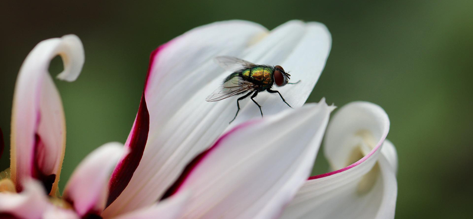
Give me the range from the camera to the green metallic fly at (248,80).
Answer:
I'd estimate 9.1 centimetres.
